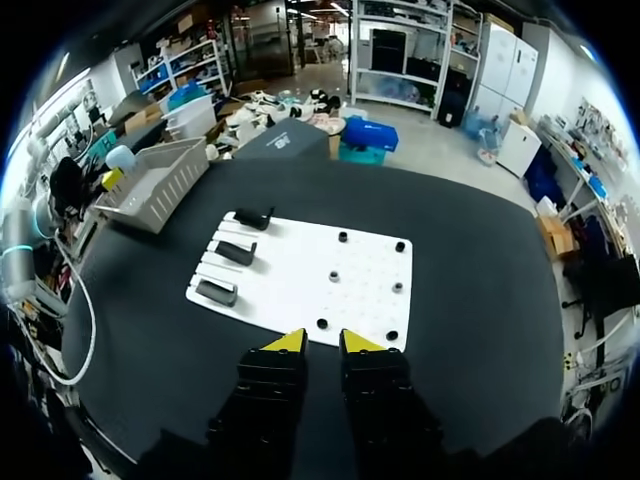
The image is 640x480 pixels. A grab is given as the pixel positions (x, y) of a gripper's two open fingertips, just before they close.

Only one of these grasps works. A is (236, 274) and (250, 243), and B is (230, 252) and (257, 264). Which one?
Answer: A

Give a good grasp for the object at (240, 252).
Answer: [[234, 270], [244, 245]]

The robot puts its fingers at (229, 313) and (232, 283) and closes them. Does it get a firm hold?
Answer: Yes

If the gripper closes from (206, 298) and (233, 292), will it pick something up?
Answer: No

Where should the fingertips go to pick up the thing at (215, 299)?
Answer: [[216, 311], [227, 281]]

